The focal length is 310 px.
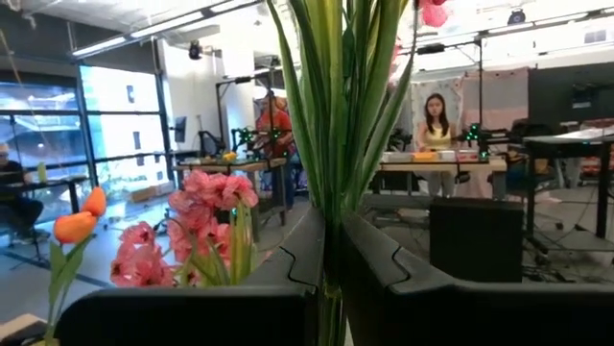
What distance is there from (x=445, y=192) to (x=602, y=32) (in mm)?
2681

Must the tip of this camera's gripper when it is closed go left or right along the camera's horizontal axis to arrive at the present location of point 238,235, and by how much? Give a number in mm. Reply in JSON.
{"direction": "left", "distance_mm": 54}

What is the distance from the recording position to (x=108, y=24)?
4192 mm

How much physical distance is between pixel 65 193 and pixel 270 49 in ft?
11.21

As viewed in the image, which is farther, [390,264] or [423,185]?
[423,185]

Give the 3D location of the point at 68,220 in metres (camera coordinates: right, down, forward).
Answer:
(-0.290, 0.062, 0.378)

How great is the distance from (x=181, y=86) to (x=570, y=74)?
4.86 metres

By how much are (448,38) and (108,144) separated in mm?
4713

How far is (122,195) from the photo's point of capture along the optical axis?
468.7cm

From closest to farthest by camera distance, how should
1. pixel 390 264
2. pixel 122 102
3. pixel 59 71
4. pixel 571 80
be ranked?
pixel 390 264
pixel 571 80
pixel 59 71
pixel 122 102

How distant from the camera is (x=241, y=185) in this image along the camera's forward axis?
20.9 centimetres

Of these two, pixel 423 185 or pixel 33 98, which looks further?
pixel 33 98

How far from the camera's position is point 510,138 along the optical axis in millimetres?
2615

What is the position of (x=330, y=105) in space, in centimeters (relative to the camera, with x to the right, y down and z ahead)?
(0.9, -2.2, 10.6)

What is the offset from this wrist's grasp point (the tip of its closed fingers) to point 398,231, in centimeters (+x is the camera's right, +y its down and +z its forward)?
(101.1, 64.3, 328.6)

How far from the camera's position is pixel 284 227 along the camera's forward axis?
3746 millimetres

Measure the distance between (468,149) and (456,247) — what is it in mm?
912

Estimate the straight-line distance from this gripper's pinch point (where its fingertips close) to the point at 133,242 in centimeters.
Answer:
14.2

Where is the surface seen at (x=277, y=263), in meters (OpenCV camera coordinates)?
(-0.006, 0.020, 0.066)

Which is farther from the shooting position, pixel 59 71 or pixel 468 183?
pixel 59 71

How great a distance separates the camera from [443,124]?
3.22m

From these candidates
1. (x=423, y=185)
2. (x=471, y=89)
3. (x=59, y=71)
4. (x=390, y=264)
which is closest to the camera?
(x=390, y=264)

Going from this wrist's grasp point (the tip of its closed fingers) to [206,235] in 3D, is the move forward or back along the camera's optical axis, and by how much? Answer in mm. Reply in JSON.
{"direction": "forward", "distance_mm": 93}

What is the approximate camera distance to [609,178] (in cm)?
250.0

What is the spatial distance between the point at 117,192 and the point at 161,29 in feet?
8.26

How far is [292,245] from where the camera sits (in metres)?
0.08

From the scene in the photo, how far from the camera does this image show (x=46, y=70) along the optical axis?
12.834 feet
